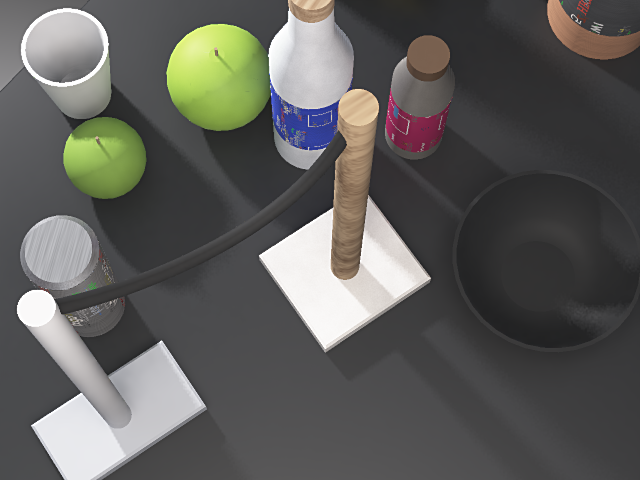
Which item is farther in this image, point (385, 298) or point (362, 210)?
point (385, 298)

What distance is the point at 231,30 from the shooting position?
0.964 metres

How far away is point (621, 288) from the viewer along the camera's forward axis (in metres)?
0.944

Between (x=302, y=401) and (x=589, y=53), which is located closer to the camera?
(x=302, y=401)

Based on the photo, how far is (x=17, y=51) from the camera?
1856 mm

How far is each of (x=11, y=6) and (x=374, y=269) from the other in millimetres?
1113

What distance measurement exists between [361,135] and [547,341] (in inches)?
12.16

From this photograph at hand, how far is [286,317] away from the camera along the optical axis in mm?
963

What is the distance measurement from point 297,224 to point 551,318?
0.688ft

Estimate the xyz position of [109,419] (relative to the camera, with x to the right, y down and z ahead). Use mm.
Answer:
(-149, 127, 885)

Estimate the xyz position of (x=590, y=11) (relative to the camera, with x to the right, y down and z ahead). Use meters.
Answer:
(0.210, -0.178, 0.975)

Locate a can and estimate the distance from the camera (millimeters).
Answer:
(71,269), 834 millimeters

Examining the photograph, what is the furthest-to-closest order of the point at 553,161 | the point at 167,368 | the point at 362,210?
the point at 553,161 → the point at 167,368 → the point at 362,210

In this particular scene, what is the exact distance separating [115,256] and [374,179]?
0.213 meters

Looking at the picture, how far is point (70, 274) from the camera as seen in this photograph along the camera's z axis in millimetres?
833

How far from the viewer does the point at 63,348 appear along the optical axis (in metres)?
0.693

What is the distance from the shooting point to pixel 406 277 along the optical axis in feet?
3.145

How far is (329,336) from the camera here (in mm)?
943

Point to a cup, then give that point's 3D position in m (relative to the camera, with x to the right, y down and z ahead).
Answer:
(70, 59), at (-0.201, -0.145, 1.010)
